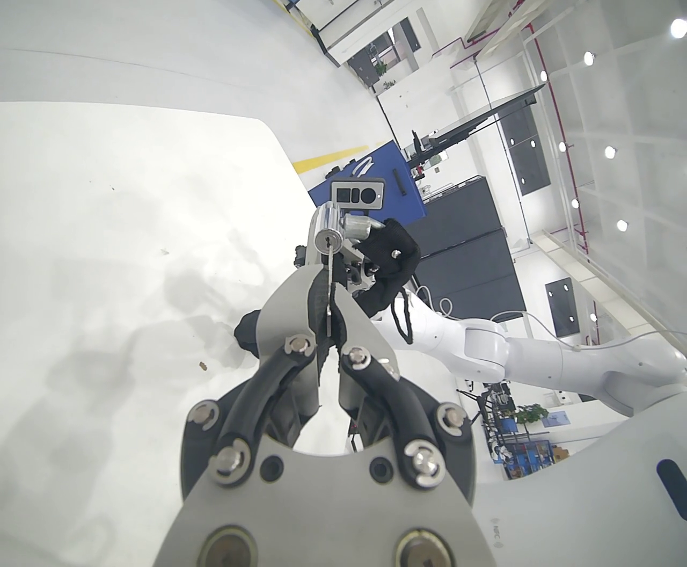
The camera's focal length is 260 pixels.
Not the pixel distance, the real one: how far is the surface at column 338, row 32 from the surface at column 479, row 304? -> 517 centimetres
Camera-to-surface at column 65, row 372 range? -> 18 centimetres
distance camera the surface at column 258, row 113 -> 193 centimetres
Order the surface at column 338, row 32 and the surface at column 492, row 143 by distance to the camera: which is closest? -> The surface at column 338, row 32
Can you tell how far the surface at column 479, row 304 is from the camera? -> 413 centimetres
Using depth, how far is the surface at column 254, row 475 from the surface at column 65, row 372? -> 22 centimetres
